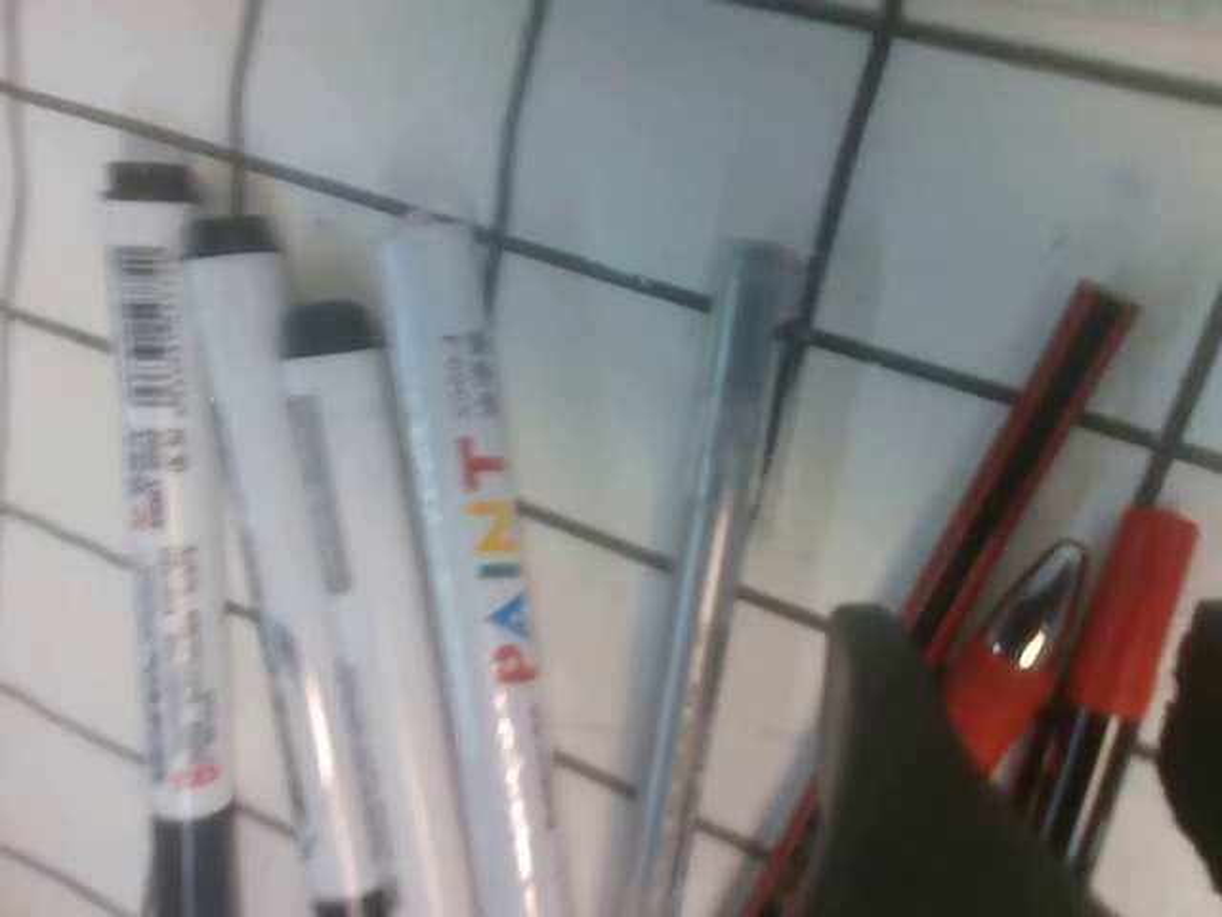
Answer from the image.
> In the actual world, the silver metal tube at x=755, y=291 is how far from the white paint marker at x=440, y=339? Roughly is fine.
~2 inches.
